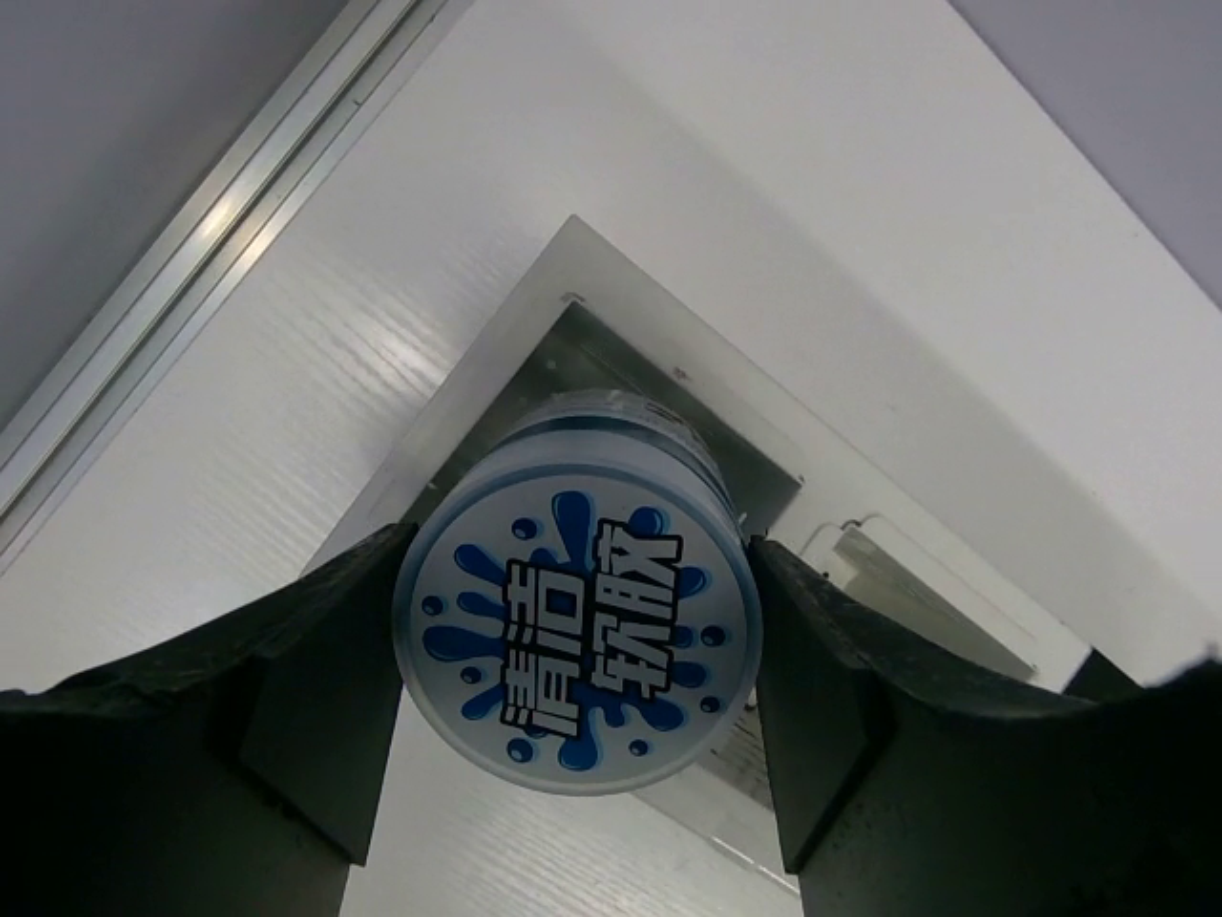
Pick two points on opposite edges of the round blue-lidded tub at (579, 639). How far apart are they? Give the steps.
Real size ≈ 6.1 cm
Opposite edges: (463, 479), (720, 736)
Size in the image = √((720 − 463)² + (736 − 479)²) = 363 px
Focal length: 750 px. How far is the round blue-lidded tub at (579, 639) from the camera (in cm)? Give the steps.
Depth = focal length × real size / size in the image = 750 × 6.1 / 363 = 12.6 cm
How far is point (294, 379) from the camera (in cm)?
28.8
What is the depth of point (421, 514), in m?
0.175
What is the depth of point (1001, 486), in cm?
34.7
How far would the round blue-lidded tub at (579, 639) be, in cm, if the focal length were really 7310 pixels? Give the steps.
Depth = focal length × real size / size in the image = 7310 × 6.1 / 363 = 122.8 cm
